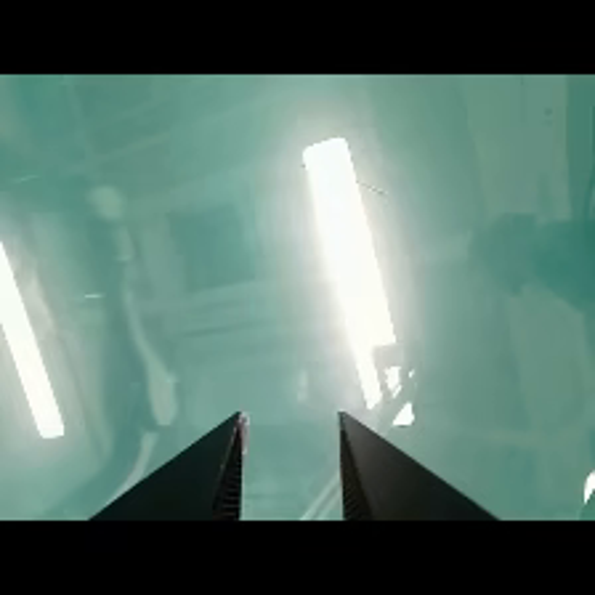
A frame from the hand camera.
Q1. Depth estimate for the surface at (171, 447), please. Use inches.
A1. 16in

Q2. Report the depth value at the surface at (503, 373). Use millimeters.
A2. 306mm

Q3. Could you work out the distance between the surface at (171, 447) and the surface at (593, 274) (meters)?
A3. 0.28m

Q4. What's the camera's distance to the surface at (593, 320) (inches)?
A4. 11in

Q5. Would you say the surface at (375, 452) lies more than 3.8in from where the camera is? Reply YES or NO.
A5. YES

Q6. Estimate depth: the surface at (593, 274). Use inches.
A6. 11in

